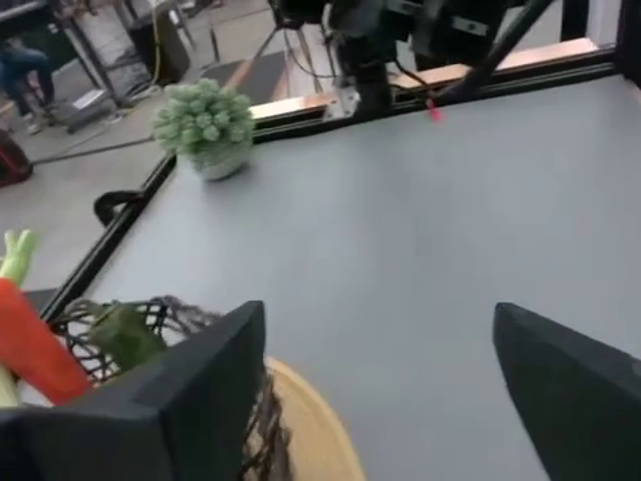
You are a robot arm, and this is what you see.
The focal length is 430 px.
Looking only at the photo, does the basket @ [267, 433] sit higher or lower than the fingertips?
Lower.

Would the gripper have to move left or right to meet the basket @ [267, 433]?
Left.

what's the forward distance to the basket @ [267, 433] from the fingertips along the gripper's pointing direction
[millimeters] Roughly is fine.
Approximately 113 millimeters.

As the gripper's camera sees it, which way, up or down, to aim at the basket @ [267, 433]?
Down.

